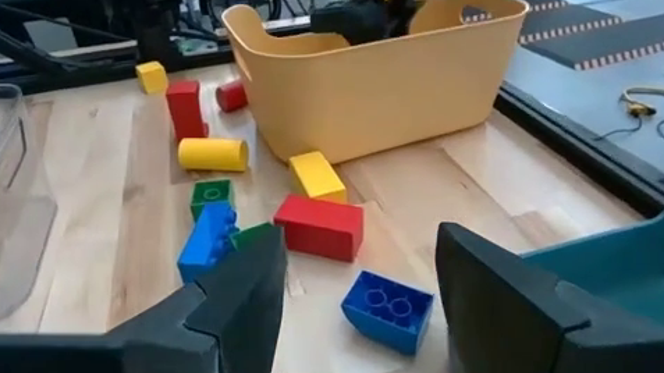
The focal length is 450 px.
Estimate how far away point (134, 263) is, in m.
0.34
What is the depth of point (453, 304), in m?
0.09
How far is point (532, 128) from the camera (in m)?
0.46
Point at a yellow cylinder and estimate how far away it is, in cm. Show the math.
Position in the image: (206, 153)
Edge pixels: (178, 154), (247, 154)
Apparent span = 247 - 178 = 69 px
Actual span: about 6.6 cm
Depth = focal length * actual span / apparent span = 450 * 6.6 / 69 = 43.0 cm
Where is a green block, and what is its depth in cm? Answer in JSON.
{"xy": [213, 191], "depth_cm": 37.1}
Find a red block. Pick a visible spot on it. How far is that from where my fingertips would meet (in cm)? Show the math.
Where the fingertips would meet: at (359, 244), depth: about 10.9 cm
Red block: at (320, 223), depth: about 31.8 cm
Forward = object depth - fingertip depth = 31.8 - 10.9 = 20.9 cm
Right of the fingertips: about -0.7 cm
Down from the fingertips: about 2.1 cm
Total distance = sqrt(forward^2 + right^2 + down^2) = sqrt(20.9^2 + (-0.7)^2 + 2.1^2) = 21.0 cm
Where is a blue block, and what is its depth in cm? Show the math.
Position in the image: (386, 306)
Edge pixels: (375, 339), (395, 283)
Apparent span = sqrt((395 - 375)^2 + (339 - 283)^2) = 59 px
Actual span: about 3.5 cm
Depth = focal length * actual span / apparent span = 450 * 3.5 / 59 = 26.7 cm
